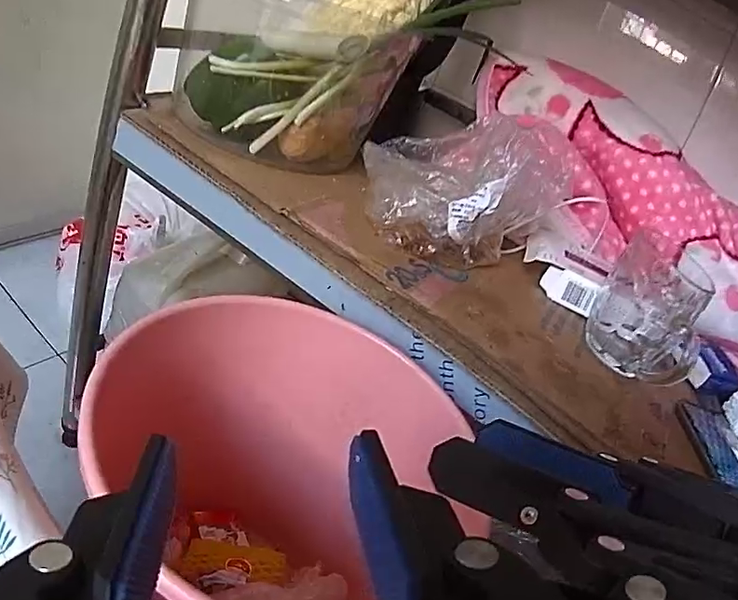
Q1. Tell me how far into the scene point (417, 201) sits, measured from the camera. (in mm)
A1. ~399 mm

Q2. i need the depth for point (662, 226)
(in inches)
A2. ~21.2 in

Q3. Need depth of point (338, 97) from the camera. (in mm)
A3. ~460 mm

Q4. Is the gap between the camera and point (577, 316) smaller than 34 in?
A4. yep

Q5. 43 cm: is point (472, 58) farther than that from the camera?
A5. yep

